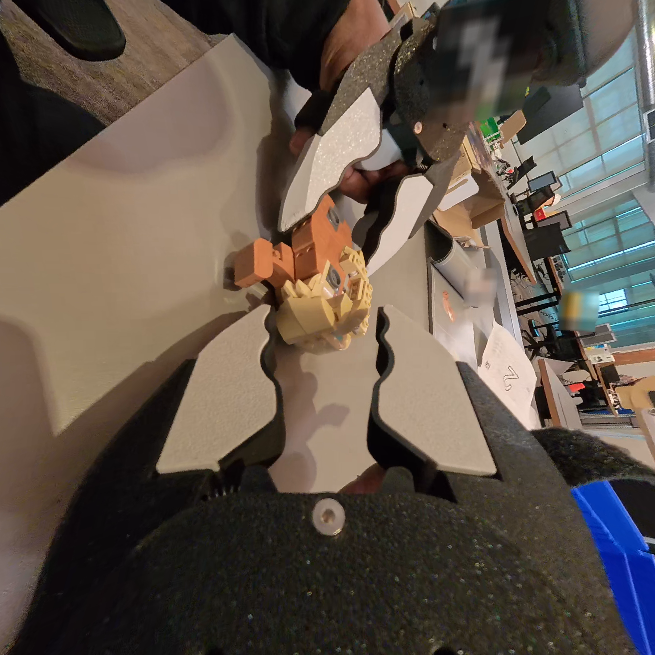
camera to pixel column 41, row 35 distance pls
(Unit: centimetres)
89.4 centimetres
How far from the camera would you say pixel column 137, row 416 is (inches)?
2.8 inches
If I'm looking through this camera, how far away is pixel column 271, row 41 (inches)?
8.7 inches
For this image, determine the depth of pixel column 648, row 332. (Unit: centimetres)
484.6 centimetres
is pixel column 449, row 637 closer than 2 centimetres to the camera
no
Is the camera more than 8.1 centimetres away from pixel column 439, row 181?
yes
